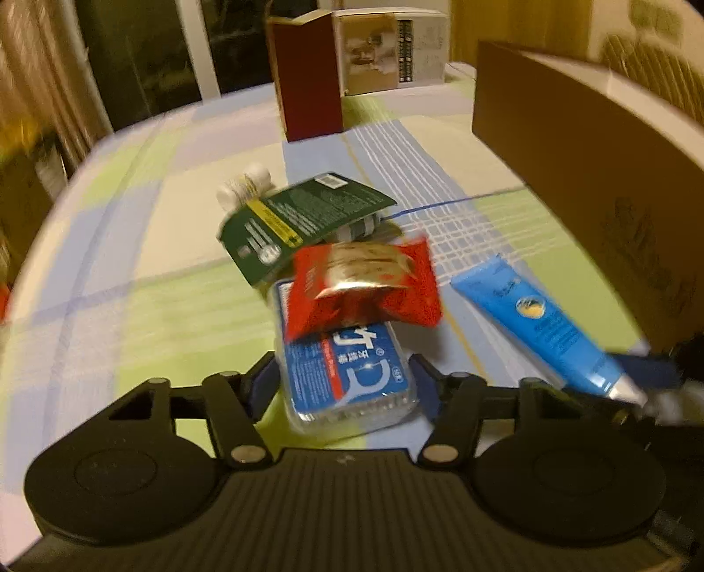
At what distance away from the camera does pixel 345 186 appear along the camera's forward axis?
243 mm

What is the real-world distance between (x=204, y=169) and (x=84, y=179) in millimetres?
265

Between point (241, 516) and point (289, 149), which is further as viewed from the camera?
point (289, 149)

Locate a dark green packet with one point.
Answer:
[299,221]

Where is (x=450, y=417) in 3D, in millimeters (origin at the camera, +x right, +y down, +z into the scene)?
(26, 34, 75)

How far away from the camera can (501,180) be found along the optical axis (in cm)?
27.7

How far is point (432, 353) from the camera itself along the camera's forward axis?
0.174 metres

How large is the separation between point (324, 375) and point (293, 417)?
0.022 metres

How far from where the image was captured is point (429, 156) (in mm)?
309

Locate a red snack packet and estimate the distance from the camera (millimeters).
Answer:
(365, 286), 127 millimeters

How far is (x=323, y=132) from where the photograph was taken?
0.349 meters

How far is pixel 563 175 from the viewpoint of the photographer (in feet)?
0.695

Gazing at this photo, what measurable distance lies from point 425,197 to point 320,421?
20.5 centimetres

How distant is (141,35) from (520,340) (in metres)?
1.836

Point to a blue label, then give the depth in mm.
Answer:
(352, 373), 128 mm

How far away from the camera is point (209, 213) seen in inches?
10.87

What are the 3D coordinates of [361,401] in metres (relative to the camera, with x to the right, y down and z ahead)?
(0.006, 0.047, 0.121)

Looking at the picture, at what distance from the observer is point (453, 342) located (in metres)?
0.177

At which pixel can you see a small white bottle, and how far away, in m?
[243,184], 0.260 m

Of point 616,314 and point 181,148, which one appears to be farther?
point 181,148

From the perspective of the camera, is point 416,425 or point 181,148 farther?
point 181,148
